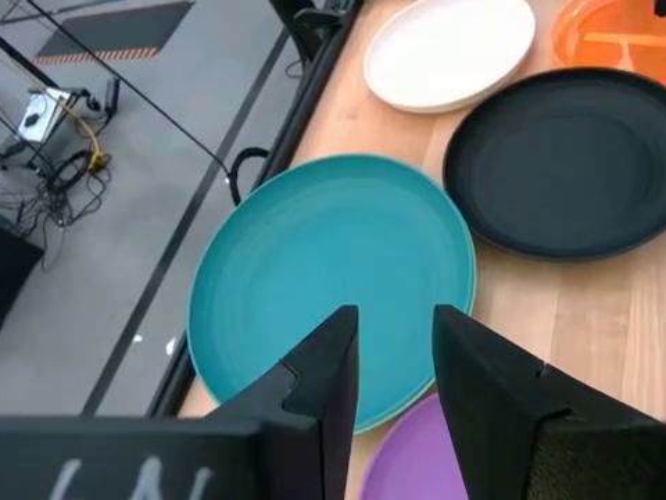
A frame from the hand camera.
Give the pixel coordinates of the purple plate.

(414, 459)

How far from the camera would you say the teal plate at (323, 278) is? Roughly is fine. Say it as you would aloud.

Forty-one centimetres.

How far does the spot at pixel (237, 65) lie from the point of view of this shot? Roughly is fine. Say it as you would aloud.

Two hundred forty centimetres.

